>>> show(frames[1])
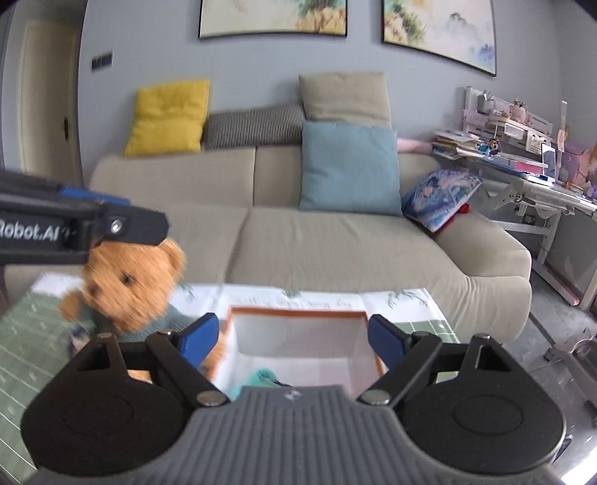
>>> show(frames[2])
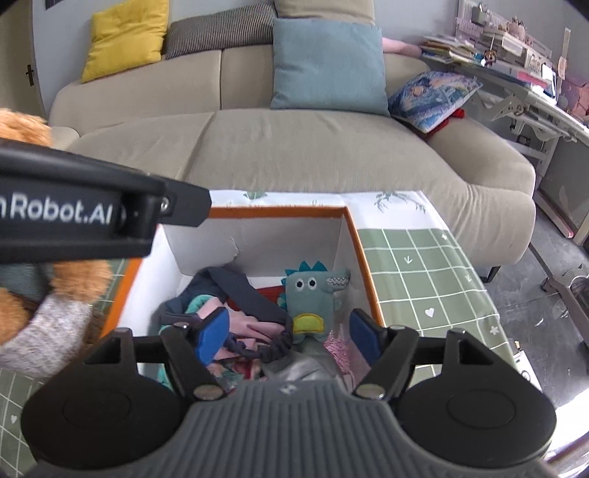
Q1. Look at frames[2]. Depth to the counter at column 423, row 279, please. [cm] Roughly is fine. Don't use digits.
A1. Thirty-six centimetres

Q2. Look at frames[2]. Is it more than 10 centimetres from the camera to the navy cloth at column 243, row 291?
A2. Yes

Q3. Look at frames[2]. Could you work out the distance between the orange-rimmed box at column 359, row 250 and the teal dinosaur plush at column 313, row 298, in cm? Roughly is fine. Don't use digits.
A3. Seven centimetres

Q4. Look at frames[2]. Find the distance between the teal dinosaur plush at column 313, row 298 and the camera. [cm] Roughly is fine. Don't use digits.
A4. Twenty-seven centimetres

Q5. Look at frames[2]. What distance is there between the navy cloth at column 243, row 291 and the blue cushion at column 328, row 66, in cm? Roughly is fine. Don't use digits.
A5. Eighty-nine centimetres

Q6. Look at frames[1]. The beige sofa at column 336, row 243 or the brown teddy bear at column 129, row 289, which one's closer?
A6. The brown teddy bear

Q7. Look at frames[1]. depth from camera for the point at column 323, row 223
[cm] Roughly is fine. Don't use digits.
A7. Ninety-nine centimetres

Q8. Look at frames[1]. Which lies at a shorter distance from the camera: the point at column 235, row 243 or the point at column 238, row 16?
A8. The point at column 235, row 243

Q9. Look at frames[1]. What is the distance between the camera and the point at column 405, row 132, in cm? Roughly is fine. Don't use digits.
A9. One hundred thirty-three centimetres

